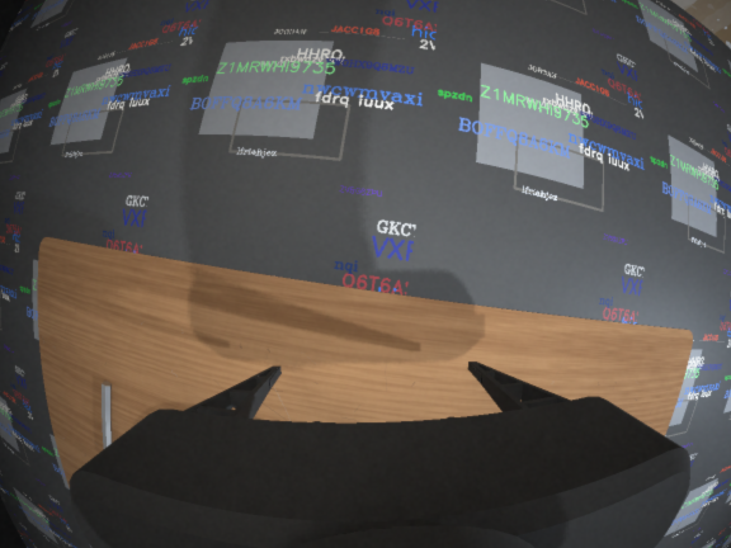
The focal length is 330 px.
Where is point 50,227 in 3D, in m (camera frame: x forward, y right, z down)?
(0.183, -0.255, -0.036)

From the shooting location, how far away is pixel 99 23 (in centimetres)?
17.3

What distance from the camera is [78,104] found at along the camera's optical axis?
177mm

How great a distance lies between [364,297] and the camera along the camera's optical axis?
0.180 m

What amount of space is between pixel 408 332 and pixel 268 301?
3.12 inches

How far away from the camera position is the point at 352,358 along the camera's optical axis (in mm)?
181

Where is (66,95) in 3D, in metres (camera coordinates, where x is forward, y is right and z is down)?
(0.177, -0.262, -0.154)

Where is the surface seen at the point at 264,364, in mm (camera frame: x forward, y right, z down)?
(183, -59, 53)

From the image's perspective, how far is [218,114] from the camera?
0.177m

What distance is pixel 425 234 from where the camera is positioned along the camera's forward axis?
0.584 feet

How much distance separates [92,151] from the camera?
0.179 metres

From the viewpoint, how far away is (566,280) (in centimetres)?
17.8

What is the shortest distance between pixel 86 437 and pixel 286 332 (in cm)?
22.1

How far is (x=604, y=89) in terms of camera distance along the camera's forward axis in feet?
0.558

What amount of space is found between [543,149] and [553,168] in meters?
0.013

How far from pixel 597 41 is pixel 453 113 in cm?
15.3

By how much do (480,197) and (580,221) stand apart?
7.0cm

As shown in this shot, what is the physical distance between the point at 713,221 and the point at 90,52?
56.3 cm
